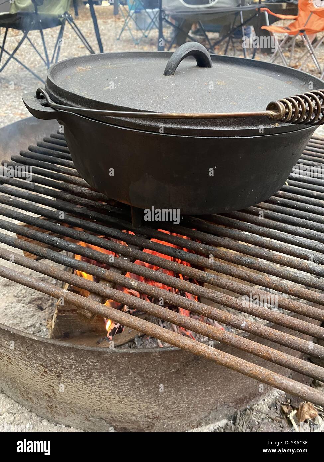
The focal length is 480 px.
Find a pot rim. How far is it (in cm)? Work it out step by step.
Location: (179, 123)
Edges: (45, 88), (318, 88)
Size in pixels = 318 − 45 = 273 px
Physical size ≈ 30.0 cm
Distance = focal length × physical size / size in pixels = 480 × 30.0 / 273 = 52.7 cm
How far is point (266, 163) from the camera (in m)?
0.559
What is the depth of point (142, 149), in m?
0.536
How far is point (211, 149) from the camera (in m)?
0.525
